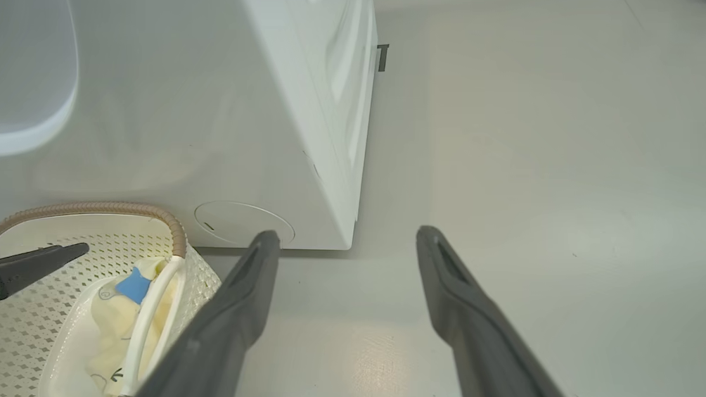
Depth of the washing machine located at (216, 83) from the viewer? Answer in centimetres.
I'd say 20.3 cm.
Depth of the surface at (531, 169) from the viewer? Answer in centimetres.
I'd say 44.0 cm.
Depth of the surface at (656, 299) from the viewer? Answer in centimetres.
I'd say 33.6 cm.
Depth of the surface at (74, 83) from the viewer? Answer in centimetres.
I'd say 21.9 cm.
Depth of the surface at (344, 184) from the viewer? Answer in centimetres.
I'd say 35.6 cm.
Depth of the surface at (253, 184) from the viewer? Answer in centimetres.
I'd say 29.5 cm.
